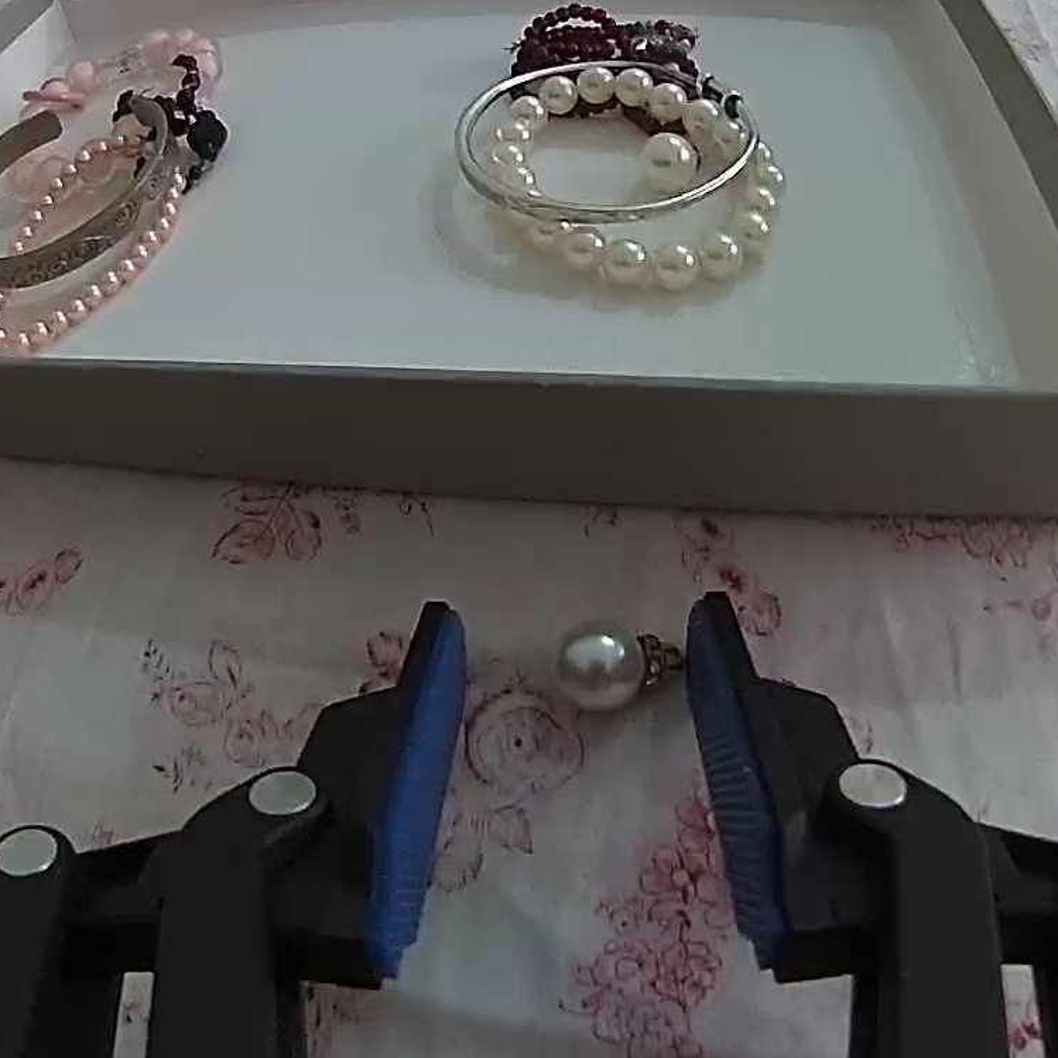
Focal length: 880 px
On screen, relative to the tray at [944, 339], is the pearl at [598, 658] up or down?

Down

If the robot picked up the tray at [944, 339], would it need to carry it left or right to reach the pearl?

Left

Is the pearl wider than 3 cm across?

No

